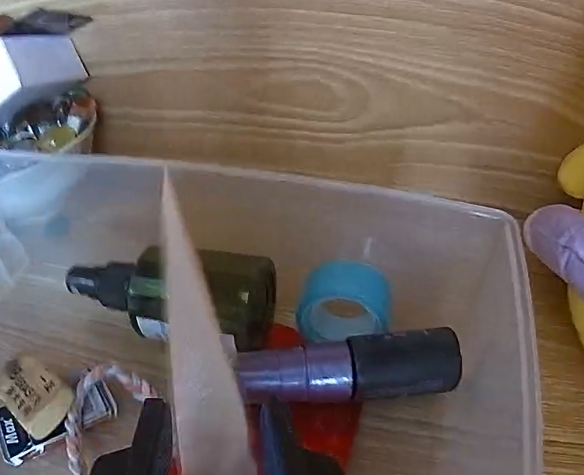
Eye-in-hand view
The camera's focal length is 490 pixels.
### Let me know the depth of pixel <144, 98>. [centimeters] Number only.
30.2

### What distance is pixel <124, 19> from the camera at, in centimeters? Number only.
26.9

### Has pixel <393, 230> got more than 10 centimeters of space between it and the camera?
Yes.

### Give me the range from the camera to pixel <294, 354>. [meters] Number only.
0.177

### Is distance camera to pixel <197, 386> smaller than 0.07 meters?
No.

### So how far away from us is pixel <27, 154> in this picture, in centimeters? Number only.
20.4

